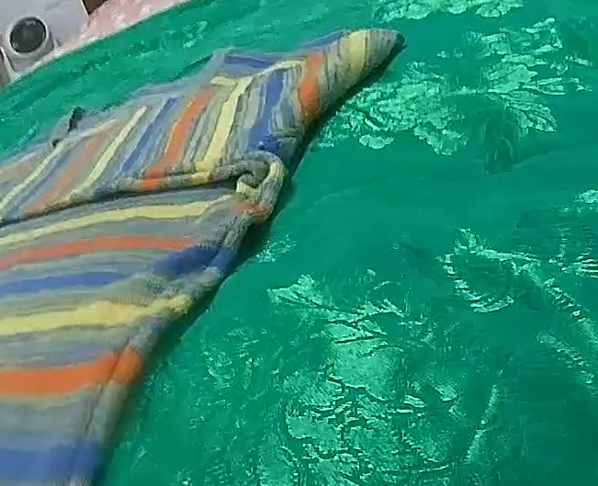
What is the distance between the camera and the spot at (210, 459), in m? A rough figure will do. Looks like 0.12 metres.
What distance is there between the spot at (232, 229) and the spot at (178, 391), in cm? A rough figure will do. ~8 centimetres
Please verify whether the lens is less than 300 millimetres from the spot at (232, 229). yes
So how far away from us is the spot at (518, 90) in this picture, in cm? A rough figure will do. 24 centimetres.
